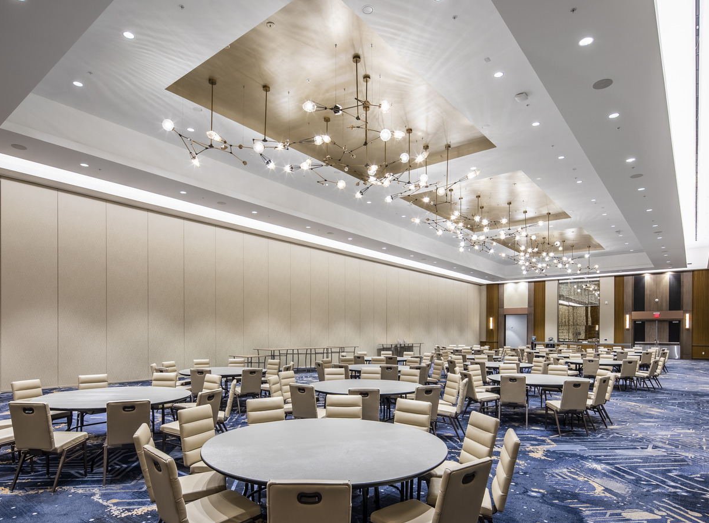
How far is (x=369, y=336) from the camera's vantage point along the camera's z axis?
65.9ft

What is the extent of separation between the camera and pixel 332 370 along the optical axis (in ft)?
25.2

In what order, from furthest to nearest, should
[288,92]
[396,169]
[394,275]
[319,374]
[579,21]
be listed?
[394,275]
[396,169]
[319,374]
[288,92]
[579,21]

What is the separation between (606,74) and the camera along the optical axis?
5.50 metres

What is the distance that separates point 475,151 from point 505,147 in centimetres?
72

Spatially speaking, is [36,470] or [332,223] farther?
[332,223]

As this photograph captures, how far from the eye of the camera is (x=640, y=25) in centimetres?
457

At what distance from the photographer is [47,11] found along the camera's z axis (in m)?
4.54

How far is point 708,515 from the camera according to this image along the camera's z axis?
395 centimetres

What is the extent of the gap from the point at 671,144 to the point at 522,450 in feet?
19.5

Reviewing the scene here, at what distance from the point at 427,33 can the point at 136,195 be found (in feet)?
30.6

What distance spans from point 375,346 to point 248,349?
7430mm

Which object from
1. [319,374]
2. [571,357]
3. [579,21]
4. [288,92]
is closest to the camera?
[579,21]

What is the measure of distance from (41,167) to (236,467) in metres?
10.3

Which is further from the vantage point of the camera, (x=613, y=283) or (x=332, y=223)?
(x=613, y=283)

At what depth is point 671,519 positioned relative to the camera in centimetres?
386

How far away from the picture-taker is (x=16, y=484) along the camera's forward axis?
14.6 ft

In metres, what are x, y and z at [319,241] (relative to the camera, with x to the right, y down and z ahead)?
(-1.41, -0.76, 17.20)

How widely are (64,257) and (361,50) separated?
9084 millimetres

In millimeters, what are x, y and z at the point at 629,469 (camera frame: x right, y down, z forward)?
(3428, 2597, 5257)

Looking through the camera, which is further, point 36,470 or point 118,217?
point 118,217

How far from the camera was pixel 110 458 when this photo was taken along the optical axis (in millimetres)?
5441

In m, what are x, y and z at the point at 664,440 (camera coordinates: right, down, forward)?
(4.89, 2.83, 6.68)
